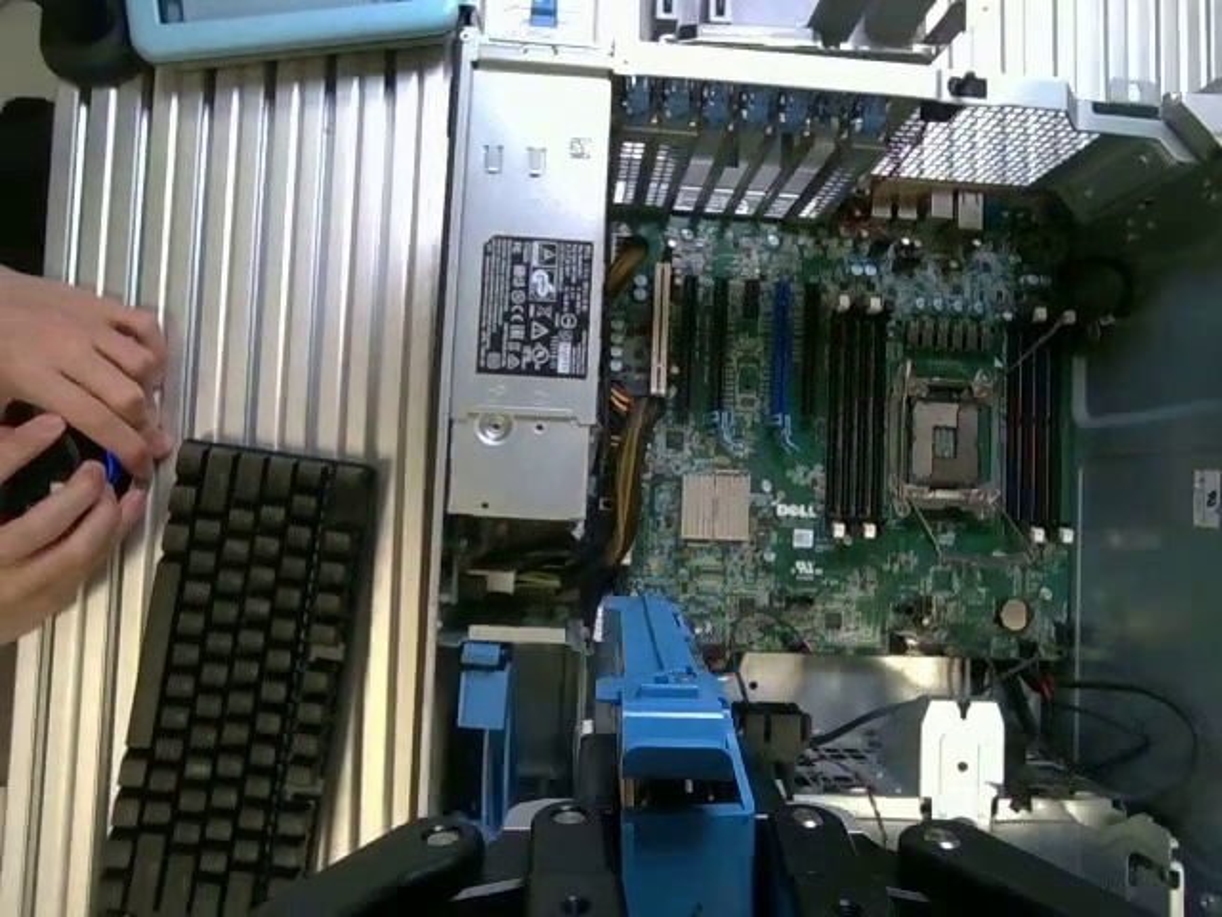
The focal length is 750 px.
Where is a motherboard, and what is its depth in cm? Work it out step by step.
Location: (854, 486)
Edge pixels: (837, 222), (840, 651)
Apparent size = sqrt((840 - 837)^2 + (651 - 222)^2) = 429 px
True size: about 28.8 cm
Depth = focal length * true size / apparent size = 750 * 28.8 / 429 = 50.3 cm
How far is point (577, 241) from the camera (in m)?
0.347
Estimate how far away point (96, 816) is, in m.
0.475
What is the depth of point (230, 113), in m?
0.509
